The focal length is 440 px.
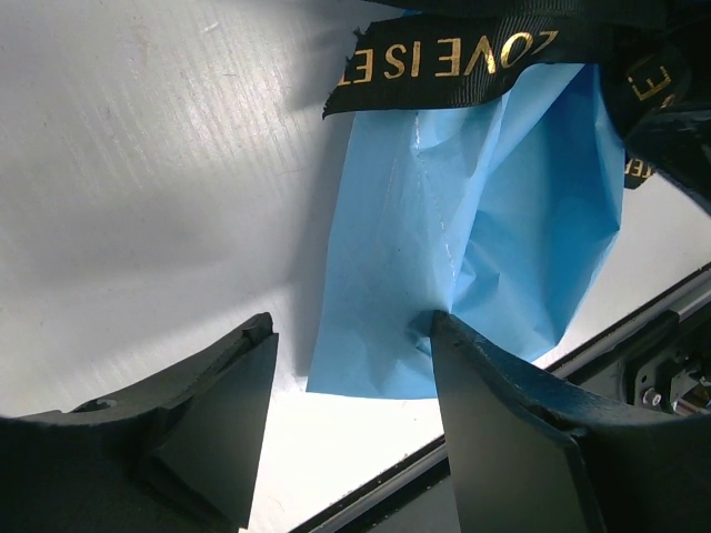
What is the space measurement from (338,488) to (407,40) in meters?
0.210

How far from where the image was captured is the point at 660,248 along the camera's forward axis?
293 mm

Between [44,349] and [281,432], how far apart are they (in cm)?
10.1

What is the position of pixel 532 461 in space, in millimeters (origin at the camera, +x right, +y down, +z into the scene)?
(27, 29, 66)

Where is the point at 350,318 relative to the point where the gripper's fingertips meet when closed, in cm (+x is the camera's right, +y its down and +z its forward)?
(-0.1, -0.1, 0.9)

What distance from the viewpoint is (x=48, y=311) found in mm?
141

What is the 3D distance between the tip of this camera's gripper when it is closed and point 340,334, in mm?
17

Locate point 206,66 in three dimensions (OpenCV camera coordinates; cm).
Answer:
(-4.9, -6.7, 13.9)

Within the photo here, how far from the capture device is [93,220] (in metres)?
0.139

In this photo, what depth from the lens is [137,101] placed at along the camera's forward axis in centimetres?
13.3

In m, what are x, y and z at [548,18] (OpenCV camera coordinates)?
(0.048, -0.065, 0.110)

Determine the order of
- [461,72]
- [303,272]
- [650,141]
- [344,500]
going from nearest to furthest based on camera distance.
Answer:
1. [461,72]
2. [650,141]
3. [303,272]
4. [344,500]

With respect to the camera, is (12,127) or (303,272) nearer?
(12,127)

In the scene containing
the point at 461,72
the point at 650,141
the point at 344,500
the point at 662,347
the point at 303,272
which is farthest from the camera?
the point at 662,347

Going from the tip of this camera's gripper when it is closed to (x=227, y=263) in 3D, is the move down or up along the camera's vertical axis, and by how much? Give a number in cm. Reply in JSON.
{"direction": "up", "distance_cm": 2.1}

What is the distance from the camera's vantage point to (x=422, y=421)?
0.241 m

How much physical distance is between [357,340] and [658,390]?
0.284m

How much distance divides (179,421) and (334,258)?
0.091 m

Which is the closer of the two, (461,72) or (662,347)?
(461,72)

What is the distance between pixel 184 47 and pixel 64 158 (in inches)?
1.96

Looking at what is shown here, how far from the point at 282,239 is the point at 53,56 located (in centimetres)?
8.8

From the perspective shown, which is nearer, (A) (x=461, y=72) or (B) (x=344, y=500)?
(A) (x=461, y=72)

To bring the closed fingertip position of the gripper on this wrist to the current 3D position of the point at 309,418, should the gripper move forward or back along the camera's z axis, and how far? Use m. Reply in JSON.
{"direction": "forward", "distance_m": 0.055}

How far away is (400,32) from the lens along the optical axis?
0.124 meters

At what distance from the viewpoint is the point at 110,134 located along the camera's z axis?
133 mm

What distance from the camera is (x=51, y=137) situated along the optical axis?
0.417 ft

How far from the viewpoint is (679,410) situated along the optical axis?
1.084ft
